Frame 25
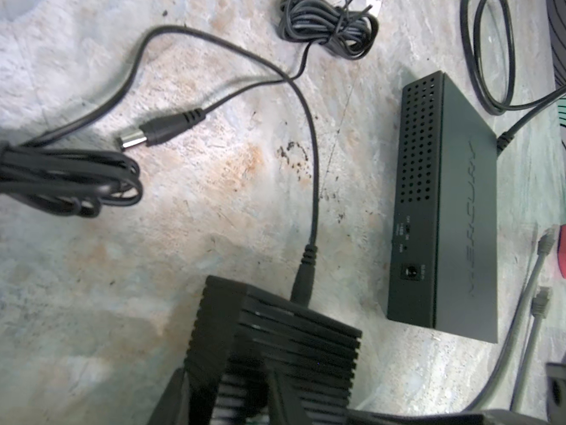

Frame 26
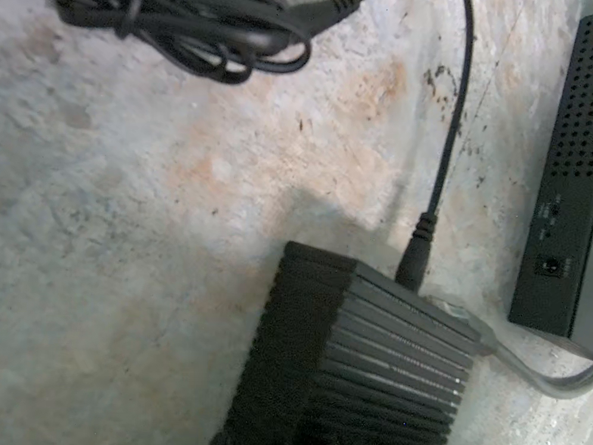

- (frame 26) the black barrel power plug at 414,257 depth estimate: 0.123 m.
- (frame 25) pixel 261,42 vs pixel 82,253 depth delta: 0.063 m.
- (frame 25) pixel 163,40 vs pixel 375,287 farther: Pixel 375,287.
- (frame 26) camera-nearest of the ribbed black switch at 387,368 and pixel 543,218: The ribbed black switch at 387,368.
